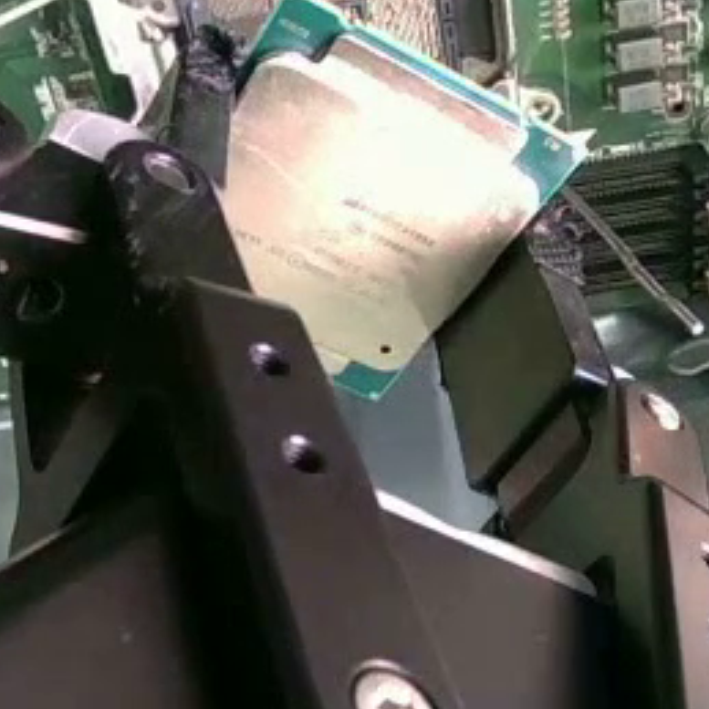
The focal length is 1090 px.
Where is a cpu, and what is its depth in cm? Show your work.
Location: (387, 187)
Edge pixels: (234, 113), (485, 273)
Apparent span = √((485 − 234)² + (273 − 113)²) = 298 px
Real span ≈ 4.1 cm
Depth = focal length × real span / apparent span = 1090 × 4.1 / 298 = 15.0 cm
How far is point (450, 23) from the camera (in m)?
0.243
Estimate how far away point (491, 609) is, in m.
0.084
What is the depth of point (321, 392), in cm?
8.8
